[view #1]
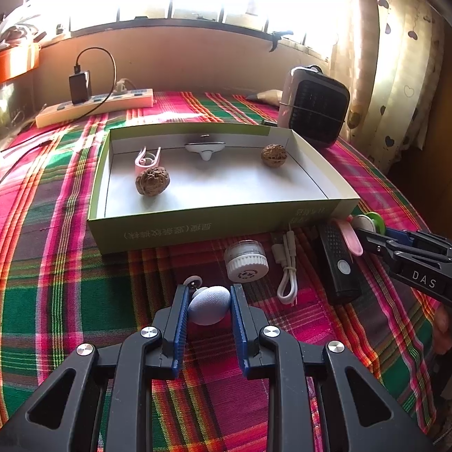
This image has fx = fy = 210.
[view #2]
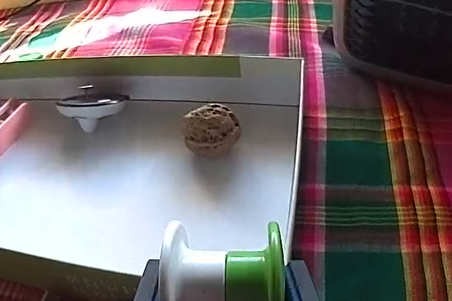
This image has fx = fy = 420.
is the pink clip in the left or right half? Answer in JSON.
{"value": "left"}
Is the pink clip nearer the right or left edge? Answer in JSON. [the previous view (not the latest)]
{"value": "right"}
